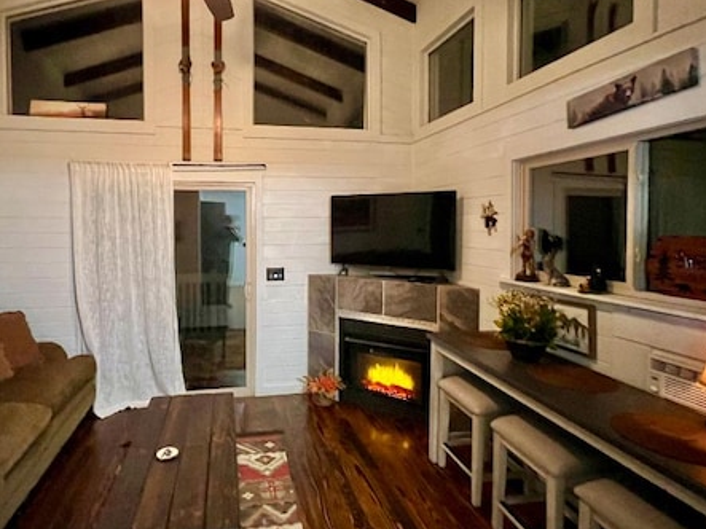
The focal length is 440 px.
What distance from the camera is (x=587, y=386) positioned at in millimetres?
2272

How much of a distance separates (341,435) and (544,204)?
2.14m

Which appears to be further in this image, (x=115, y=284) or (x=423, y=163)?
(x=423, y=163)

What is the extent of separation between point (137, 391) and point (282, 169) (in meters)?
2.37

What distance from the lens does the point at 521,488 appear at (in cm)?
290

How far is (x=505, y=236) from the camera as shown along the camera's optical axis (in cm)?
315

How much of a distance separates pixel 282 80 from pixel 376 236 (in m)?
1.76

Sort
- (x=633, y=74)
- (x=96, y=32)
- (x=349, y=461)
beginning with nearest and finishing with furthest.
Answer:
(x=633, y=74)
(x=349, y=461)
(x=96, y=32)

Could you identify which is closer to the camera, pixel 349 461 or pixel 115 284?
pixel 349 461

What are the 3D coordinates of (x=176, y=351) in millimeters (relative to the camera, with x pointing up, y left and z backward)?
(-765, 1587, -3754)

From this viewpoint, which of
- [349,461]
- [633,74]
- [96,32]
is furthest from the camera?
[96,32]

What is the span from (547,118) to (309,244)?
2.20 meters

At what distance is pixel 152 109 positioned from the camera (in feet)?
11.8

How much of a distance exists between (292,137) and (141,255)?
5.72ft

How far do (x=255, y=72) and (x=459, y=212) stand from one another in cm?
225

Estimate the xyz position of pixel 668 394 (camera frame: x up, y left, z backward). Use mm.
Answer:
(-551, -1342, -2155)

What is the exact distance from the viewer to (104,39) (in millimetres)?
3571

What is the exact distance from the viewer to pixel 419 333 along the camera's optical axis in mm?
3662

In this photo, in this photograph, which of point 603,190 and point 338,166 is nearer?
point 603,190

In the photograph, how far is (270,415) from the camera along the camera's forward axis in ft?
12.0

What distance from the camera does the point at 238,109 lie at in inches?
151

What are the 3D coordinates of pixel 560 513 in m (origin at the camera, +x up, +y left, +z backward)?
(-1.01, -0.82, -2.00)

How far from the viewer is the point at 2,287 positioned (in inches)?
132
